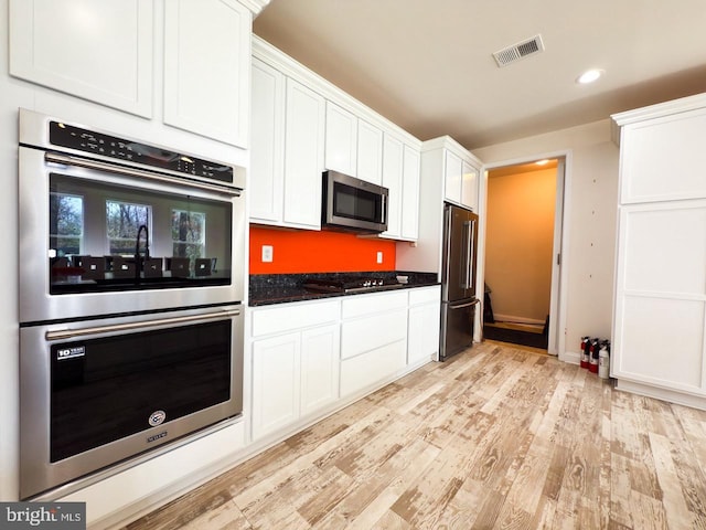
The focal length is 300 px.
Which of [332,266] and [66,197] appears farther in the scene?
[332,266]

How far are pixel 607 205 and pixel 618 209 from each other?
2.31 feet

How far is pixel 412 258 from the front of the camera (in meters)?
3.56

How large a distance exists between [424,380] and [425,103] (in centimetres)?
272

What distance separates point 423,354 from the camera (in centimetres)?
311

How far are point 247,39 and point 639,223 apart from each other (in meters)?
3.30

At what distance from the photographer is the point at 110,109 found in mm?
1136

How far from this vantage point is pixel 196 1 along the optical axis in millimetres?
1332

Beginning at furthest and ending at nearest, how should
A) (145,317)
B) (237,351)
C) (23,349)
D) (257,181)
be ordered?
1. (257,181)
2. (237,351)
3. (145,317)
4. (23,349)

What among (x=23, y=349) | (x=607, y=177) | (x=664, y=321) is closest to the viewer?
(x=23, y=349)

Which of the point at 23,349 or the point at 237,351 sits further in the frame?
the point at 237,351

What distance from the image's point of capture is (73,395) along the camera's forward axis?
107cm

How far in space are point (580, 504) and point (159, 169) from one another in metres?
2.43

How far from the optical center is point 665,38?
6.68ft

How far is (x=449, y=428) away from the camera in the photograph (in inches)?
79.7

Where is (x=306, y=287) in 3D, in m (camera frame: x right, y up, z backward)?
(-0.39, -0.19, -2.46)

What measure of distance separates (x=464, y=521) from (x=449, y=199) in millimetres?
2869

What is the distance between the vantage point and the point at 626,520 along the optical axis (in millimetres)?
1329

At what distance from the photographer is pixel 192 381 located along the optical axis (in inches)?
54.7

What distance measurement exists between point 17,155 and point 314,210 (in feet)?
5.06

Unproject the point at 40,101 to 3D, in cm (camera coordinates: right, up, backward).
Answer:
(-105, 55, -100)

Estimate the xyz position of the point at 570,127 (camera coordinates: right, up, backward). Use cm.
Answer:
(252, 159, -345)

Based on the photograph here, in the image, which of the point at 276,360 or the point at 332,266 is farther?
the point at 332,266
